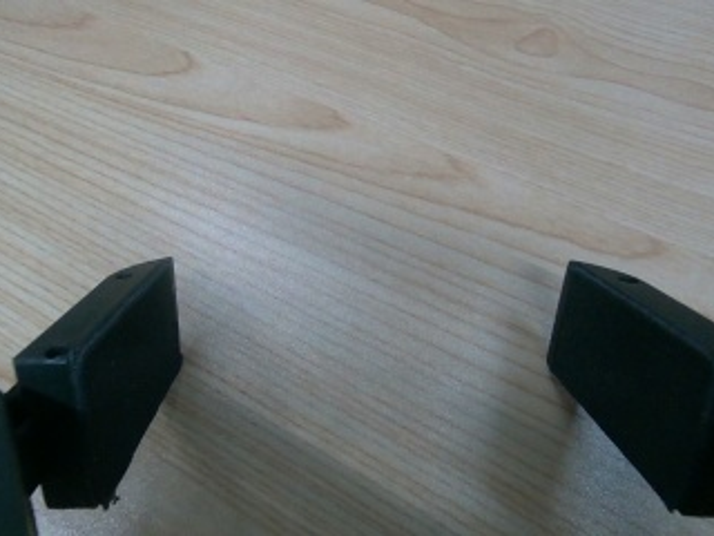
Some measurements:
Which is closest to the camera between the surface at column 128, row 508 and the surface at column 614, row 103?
The surface at column 128, row 508
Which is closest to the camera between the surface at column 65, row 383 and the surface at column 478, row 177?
The surface at column 65, row 383
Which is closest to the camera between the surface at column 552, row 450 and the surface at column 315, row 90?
The surface at column 552, row 450
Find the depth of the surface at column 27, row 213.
About 11cm
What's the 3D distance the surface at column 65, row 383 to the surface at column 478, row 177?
About 10cm
